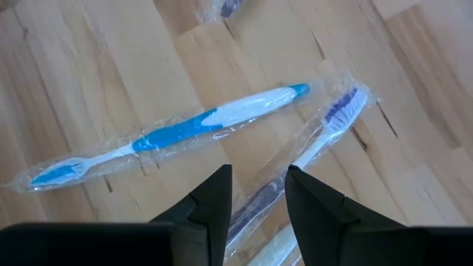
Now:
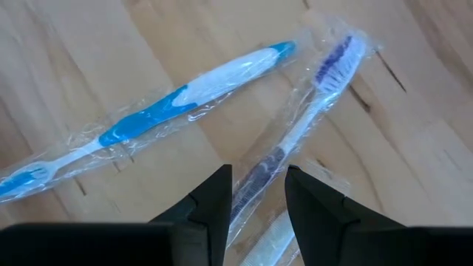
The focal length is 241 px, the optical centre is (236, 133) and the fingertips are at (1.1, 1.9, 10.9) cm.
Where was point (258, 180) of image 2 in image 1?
[267, 197]
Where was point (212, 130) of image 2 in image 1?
[232, 149]
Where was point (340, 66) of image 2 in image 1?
[345, 111]
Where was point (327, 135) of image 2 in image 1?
[330, 165]
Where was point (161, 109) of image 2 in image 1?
[191, 126]
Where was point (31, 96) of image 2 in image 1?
[77, 101]
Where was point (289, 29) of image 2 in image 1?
[306, 74]
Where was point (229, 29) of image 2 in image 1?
[256, 67]
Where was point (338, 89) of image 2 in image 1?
[342, 128]
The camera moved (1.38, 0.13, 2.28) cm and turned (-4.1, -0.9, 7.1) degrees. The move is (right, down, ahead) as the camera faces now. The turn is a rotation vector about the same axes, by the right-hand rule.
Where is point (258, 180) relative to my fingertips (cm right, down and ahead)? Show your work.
Same point in image 1: (267, 197)
Lens distortion: small
Without the rotation = (267, 197) rotated by (4.1, 0.9, -7.1) degrees = (277, 175)
Parallax in x = 277 - 258 = 19 px
Pixels from centre = 277 - 236 = 41 px
Depth = (focal length * move right - pixels from centre * move ahead) / parallax = (241 * 1.38 - 41 * 2.28) / 19 = (332.58 - 93.48) / 19 = 239.1 / 19 = 12.6 cm
Right of the camera = (x - centre x) * depth / focal length = (258 - 236) * 12.6 / 241 = 1.2 cm
Down from the camera = (y - centre y) * depth / focal length = (180 - 133) * 12.6 / 241 = 2.5 cm
From the fingertips = (right, down, depth) - fingertips = (1.2, 2.5, 12.6) - (1.1, 1.9, 10.9) = (0.1, 0.6, 1.7) cm
Would closing now pinch that exact spot? maybe
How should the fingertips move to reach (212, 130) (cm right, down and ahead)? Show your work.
Same point in image 1: (232, 149)
Lens distortion: small
Without the rotation = (232, 149) rotated by (4.1, 0.9, -7.1) degrees = (237, 132)
Parallax in x = 237 - 212 = 25 px
Pixels from centre = 237 - 236 = 1 px
Depth = (focal length * move right - pixels from centre * move ahead) / parallax = (241 * 1.38 - 1 * 2.28) / 25 = (332.58 - 2.28) / 25 = 330.3 / 25 = 13.2 cm
Right of the camera = (x - centre x) * depth / focal length = (212 - 236) * 13.2 / 241 = -1.3 cm
Down from the camera = (y - centre y) * depth / focal length = (130 - 133) * 13.2 / 241 = -0.2 cm
From the fingertips = (right, down, depth) - fingertips = (-1.3, -0.2, 13.2) - (1.1, 1.9, 10.9) = (-2.4, -2.1, 2.3) cm
Would closing now pinch that exact spot? no
